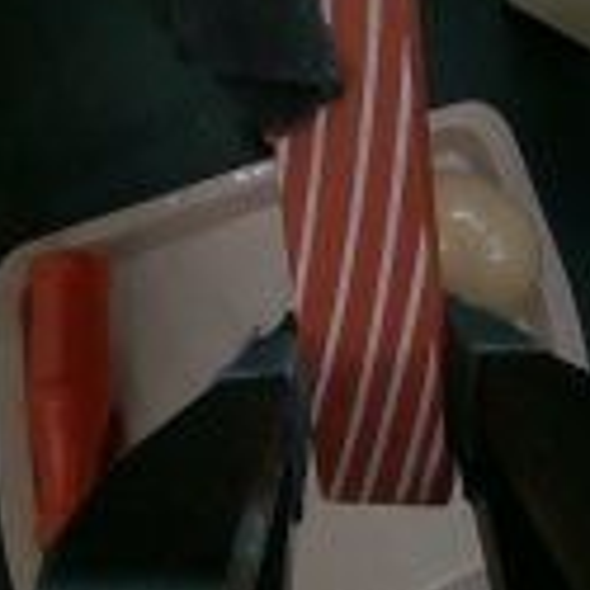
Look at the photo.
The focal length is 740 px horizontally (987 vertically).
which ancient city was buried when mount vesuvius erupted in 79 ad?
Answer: pompeii
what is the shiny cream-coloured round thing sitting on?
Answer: the pale tray
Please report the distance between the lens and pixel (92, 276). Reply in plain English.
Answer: Its depth is about 291 mm.
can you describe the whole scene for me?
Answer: two dark gripper fingers hold a striped orange and white piece that looks like toy salmon. behind it, a pale tray with rounded corners holds a red-orange object on the left and a glossy cream-coloured lump on the right. the surface around the tray is dark green and the lighting is dim.
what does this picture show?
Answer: a dark gripper is holding a reddish-orange strip with white stripes, with a pale tray behind it.
